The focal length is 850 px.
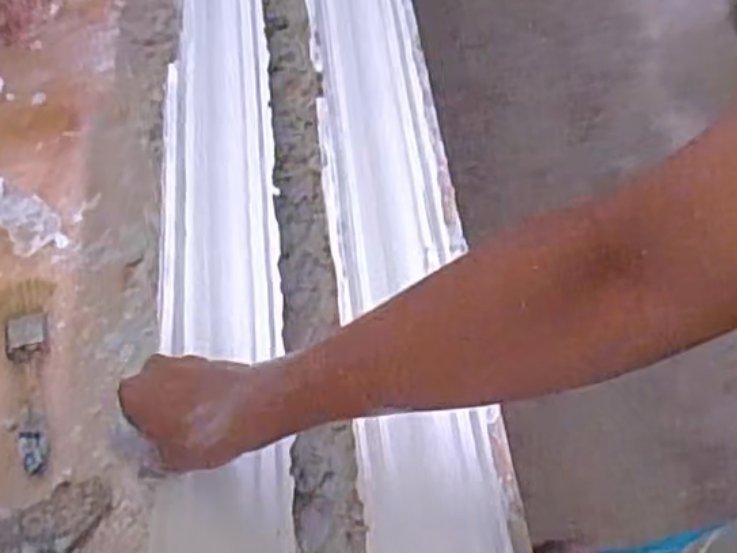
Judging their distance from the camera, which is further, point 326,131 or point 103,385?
point 326,131

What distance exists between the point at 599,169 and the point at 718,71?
329 millimetres

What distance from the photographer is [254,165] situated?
2.685ft

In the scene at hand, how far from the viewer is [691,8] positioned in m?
2.132

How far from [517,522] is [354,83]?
465 mm

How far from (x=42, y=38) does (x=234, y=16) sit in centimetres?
23.7

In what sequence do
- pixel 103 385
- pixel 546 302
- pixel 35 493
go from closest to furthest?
pixel 546 302 < pixel 35 493 < pixel 103 385

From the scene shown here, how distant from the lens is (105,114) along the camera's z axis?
92.2cm

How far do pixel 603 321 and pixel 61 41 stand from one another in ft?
2.595

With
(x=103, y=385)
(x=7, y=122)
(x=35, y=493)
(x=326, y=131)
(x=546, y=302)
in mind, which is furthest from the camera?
(x=7, y=122)

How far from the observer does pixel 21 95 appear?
0.949 m

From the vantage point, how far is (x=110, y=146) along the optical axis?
895 mm

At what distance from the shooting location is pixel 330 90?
2.846 feet

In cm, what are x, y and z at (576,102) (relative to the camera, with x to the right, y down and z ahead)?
(45.5, -38.4, 195.8)

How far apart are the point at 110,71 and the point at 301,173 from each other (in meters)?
0.283

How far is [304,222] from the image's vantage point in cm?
82.8

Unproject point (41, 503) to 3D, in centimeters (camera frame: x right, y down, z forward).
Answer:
(-26.1, 18.1, 65.5)

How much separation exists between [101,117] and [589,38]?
1.466 m

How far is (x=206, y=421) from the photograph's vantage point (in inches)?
19.82

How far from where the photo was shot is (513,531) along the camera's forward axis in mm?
648

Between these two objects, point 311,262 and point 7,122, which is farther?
point 7,122

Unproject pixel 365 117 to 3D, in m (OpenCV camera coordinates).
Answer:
(-0.004, -0.154, 0.842)
